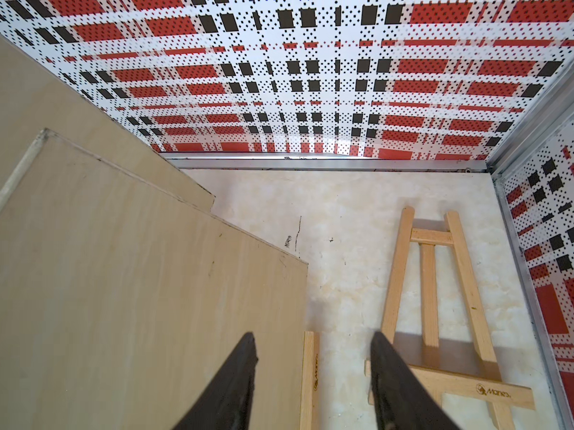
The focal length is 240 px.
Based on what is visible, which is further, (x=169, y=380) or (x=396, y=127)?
(x=396, y=127)

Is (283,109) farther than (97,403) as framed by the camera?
Yes

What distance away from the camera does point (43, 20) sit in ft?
1.242

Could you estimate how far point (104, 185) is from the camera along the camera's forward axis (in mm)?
170

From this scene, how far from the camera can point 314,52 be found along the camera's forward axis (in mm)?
361

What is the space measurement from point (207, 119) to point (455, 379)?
58.4 centimetres

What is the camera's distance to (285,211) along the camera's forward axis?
0.474m

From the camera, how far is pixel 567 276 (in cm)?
32.0

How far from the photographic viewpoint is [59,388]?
0.457 ft

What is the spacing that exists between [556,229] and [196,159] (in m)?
0.692

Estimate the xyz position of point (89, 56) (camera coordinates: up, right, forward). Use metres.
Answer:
(0.242, -0.320, 0.423)

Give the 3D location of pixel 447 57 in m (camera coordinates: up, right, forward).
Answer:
(0.213, 0.235, 0.327)

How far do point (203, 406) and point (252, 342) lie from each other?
26 millimetres

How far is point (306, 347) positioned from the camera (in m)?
0.322

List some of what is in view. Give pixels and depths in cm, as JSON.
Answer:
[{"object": "bare easel", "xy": [431, 297], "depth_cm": 35.2}]

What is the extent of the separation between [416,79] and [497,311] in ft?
1.174

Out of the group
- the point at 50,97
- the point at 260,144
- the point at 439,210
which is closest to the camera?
the point at 50,97

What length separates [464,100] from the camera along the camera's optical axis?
374 millimetres
